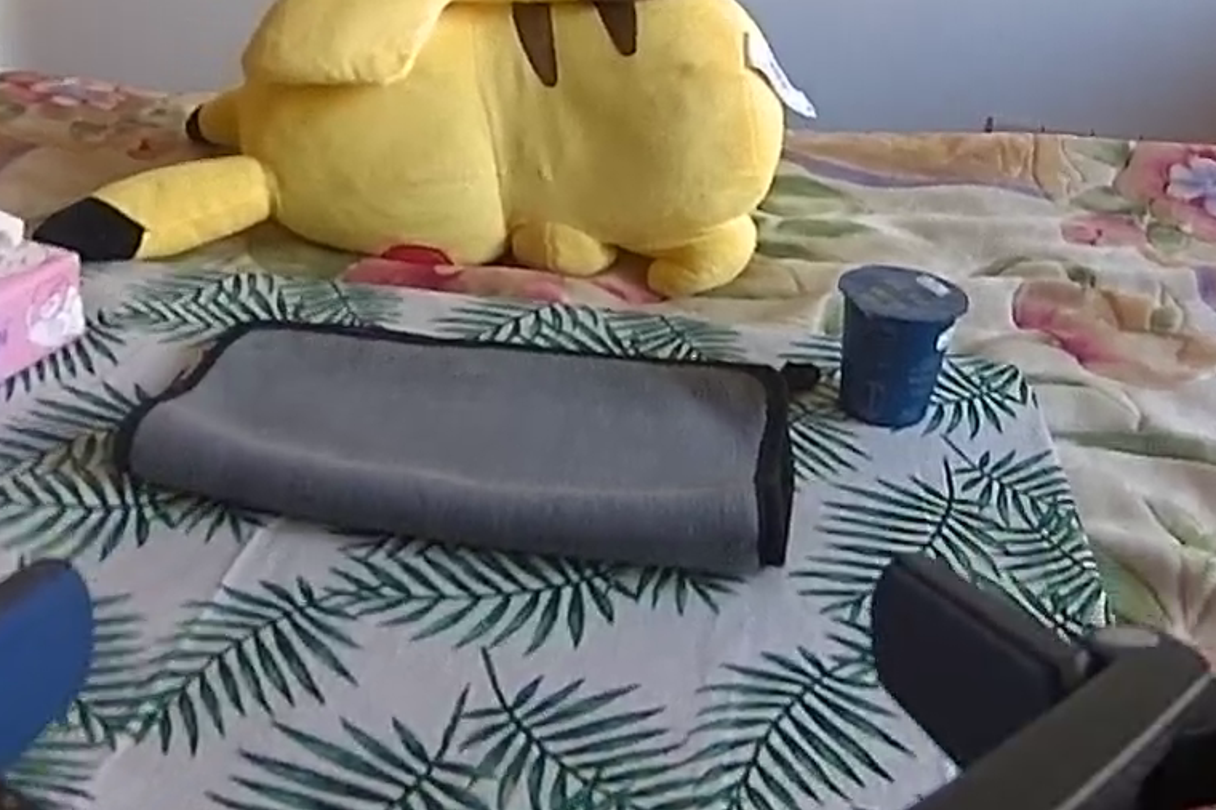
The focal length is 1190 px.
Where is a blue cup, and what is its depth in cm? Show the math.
Pixel: (903, 311)
Opposite edges: (904, 268), (904, 426)
Span in the image = 426 - 268 = 158 px
Actual span: about 8.1 cm
Distance = focal length * actual span / span in the image = 1190 * 8.1 / 158 = 61.0 cm
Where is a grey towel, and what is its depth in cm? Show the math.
Pixel: (645, 463)
Opposite edges: (139, 414), (790, 474)
Span in the image = sqrt((790 - 139)^2 + (474 - 414)^2) = 654 px
Actual span: about 29.5 cm
Distance = focal length * actual span / span in the image = 1190 * 29.5 / 654 = 53.7 cm
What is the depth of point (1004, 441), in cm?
56.9
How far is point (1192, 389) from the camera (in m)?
0.644
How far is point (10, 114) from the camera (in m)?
1.041
